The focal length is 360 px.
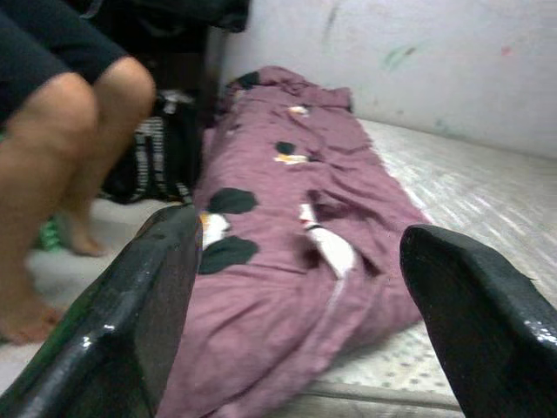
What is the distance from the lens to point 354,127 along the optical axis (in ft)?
3.92

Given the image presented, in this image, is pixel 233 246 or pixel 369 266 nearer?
pixel 369 266

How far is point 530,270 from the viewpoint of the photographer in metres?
0.62

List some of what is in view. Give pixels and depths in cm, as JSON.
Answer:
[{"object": "blanket", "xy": [287, 226], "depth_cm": 55.0}]

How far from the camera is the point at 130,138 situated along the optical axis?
0.84m

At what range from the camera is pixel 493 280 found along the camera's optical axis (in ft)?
0.21

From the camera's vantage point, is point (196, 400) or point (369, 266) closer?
point (196, 400)

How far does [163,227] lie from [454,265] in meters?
0.07

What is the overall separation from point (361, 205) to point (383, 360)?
0.654 feet

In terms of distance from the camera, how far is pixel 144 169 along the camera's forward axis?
1.22 m

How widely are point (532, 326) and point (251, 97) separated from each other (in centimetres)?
127.7

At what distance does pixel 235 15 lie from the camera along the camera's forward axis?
105.2cm

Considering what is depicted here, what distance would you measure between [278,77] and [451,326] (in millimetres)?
1414

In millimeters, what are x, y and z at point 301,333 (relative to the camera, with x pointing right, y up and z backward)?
(18, -115, -322)

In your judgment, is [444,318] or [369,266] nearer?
[444,318]

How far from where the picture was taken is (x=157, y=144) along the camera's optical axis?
1.21 metres

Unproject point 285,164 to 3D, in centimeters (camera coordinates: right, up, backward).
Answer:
(0.8, 9.5, -78.1)

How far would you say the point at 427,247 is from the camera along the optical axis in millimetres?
88
